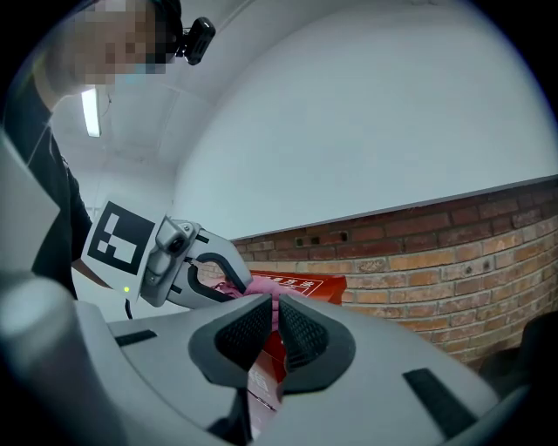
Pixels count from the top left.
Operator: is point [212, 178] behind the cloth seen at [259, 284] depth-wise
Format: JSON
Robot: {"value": true}
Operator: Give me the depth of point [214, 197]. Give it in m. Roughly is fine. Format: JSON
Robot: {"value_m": 0.88}
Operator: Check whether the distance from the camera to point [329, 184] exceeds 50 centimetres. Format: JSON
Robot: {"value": false}
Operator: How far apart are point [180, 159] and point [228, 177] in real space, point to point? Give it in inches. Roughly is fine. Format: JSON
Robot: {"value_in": 88}
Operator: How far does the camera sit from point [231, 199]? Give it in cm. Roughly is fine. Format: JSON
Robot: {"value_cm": 71}
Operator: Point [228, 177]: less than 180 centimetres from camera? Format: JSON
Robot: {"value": true}
